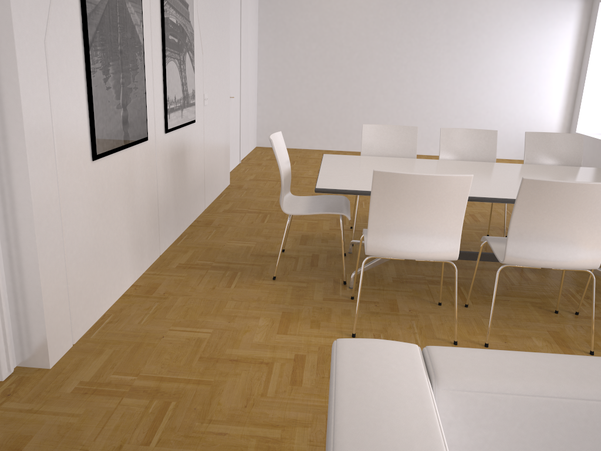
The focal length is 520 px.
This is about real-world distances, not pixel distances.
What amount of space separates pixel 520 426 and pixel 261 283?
8.48 ft

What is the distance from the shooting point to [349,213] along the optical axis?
3481mm

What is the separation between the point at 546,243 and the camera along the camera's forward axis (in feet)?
8.48

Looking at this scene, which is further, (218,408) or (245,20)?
(245,20)

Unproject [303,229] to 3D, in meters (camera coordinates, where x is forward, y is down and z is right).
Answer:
(4.58, 0.13, 0.03)

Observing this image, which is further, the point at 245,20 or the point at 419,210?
the point at 245,20

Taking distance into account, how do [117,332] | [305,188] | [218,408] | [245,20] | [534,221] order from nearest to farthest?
[218,408] < [534,221] < [117,332] < [305,188] < [245,20]

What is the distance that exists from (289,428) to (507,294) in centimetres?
196

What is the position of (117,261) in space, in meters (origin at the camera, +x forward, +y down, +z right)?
(3.09, 0.28, -1.09)

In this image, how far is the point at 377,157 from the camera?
409cm

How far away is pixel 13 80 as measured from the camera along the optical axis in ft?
6.74

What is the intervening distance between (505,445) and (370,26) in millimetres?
8187

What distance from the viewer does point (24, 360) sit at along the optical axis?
241cm

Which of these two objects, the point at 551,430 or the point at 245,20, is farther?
the point at 245,20

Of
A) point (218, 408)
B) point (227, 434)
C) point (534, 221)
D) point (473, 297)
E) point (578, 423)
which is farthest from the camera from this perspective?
point (473, 297)

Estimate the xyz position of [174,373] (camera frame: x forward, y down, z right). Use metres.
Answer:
(2.42, 0.74, -0.58)

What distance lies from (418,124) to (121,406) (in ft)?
24.4

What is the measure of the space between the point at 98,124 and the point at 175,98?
4.19 ft

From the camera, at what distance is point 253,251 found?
4.01 meters

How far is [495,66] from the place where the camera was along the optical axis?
8.35m

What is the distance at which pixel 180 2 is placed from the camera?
392cm

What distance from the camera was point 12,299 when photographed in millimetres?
2327

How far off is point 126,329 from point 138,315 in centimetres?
16
